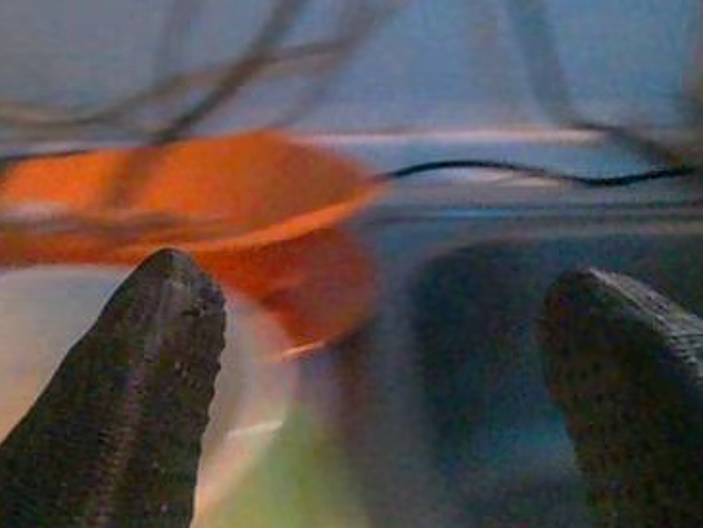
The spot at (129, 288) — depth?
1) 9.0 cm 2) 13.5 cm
1) 9.0 cm

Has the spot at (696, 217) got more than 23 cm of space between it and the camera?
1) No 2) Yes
2) Yes

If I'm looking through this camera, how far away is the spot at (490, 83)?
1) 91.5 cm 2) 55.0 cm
2) 55.0 cm

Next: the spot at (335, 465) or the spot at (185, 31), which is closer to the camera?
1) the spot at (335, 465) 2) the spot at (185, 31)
1) the spot at (335, 465)

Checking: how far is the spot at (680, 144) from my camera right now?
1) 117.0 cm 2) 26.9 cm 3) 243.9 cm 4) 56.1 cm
4) 56.1 cm

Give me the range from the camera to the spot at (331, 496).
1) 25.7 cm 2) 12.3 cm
1) 25.7 cm

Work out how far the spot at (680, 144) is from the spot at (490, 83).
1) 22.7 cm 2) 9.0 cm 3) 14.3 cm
3) 14.3 cm

